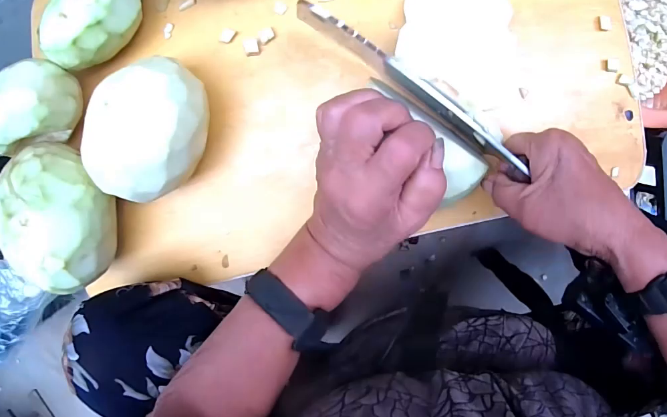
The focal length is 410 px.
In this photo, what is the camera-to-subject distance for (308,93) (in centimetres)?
33.8

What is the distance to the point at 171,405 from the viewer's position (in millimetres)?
249

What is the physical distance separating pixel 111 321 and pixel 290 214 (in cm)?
17.6

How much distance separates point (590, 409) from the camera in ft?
0.709

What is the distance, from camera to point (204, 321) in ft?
1.062

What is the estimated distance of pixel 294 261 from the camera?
11.29 inches

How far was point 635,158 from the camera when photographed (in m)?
0.319

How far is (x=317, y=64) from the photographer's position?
0.332 metres

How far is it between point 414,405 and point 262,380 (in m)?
0.104

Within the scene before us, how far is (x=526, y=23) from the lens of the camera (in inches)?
12.17

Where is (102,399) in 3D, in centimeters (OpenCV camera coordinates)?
(-18.0, 13.0, 24.8)

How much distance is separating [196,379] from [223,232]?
0.145 meters

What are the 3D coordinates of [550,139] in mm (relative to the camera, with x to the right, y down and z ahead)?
(136, -49, 235)

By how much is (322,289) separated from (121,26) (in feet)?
0.898

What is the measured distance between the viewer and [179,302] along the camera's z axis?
0.322 meters

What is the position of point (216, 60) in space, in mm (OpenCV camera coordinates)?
(-106, -132, 338)

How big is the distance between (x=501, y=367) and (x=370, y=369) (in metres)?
0.114
